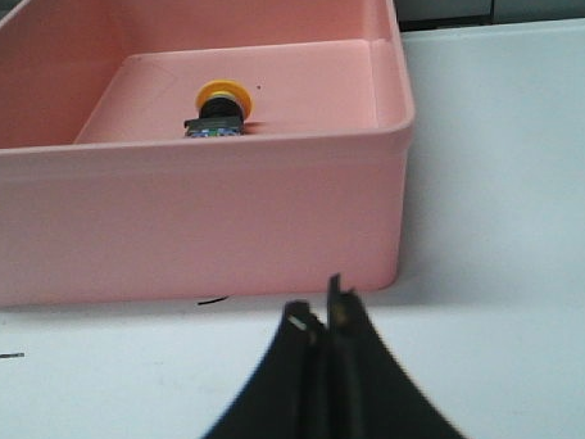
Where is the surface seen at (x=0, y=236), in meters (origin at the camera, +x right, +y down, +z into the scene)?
(-0.136, 0.008, 0.304)

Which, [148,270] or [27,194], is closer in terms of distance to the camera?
[27,194]

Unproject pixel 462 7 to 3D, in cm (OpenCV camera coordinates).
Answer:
(15.3, -19.1, 55.3)

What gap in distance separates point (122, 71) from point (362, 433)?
51.6 centimetres

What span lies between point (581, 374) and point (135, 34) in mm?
447

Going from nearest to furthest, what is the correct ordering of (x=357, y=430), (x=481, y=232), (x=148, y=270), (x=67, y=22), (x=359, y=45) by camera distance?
(x=357, y=430) < (x=148, y=270) < (x=481, y=232) < (x=67, y=22) < (x=359, y=45)

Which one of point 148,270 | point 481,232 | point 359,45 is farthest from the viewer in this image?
point 359,45

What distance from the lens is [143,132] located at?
463 mm

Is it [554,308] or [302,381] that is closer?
[302,381]

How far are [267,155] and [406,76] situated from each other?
0.236ft

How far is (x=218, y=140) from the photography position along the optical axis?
25.9cm

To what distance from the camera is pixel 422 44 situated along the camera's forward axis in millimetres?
533

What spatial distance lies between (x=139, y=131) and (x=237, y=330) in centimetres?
20.9

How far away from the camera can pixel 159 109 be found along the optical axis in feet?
1.596

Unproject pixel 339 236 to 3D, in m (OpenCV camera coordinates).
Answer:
(0.022, 0.008, 0.294)

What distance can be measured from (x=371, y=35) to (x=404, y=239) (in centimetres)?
24.7

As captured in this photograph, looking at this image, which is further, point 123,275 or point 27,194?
point 123,275

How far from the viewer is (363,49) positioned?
1.734ft

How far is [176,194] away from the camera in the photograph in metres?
0.280

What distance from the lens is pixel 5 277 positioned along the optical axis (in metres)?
0.325

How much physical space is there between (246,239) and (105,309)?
0.093 m

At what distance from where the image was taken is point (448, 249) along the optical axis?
0.342 meters

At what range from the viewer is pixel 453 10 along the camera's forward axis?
557mm
